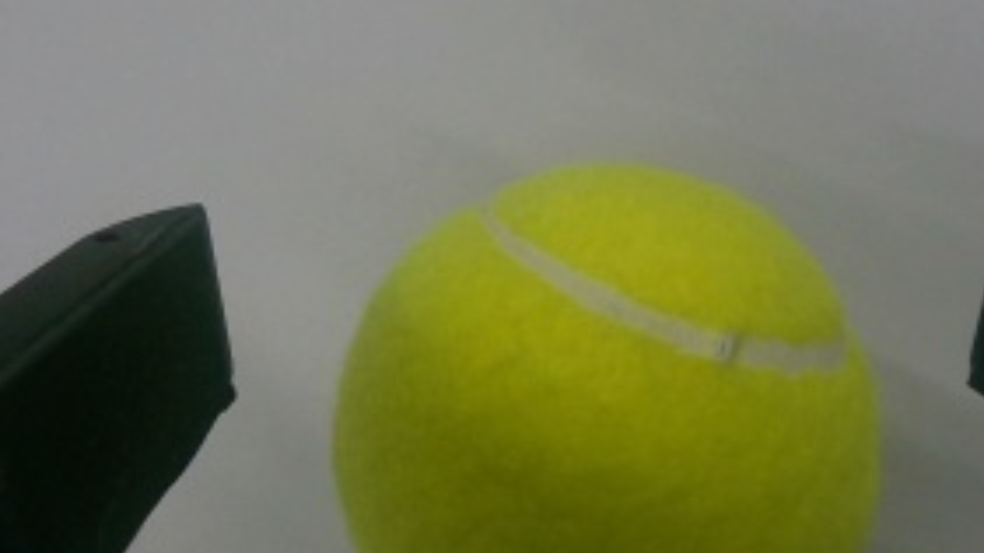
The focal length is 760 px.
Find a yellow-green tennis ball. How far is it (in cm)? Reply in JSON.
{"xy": [604, 414], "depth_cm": 7.0}
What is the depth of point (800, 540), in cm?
7.3
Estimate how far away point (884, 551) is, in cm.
11.7
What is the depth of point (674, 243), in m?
0.078
